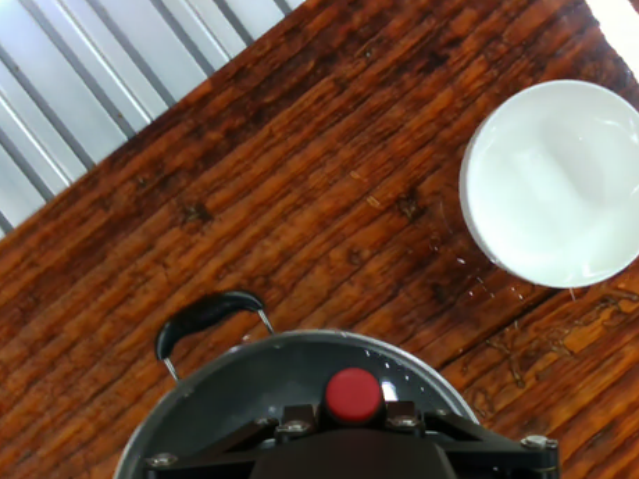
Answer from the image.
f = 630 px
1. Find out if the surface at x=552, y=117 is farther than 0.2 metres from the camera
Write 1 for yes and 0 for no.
1
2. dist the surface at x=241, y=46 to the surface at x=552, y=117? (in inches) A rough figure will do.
10 inches
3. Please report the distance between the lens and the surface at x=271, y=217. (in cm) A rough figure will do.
52 centimetres
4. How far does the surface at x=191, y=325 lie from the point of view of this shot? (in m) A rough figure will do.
0.43 metres
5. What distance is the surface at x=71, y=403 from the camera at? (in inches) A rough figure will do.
20 inches
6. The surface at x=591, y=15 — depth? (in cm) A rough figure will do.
53 centimetres
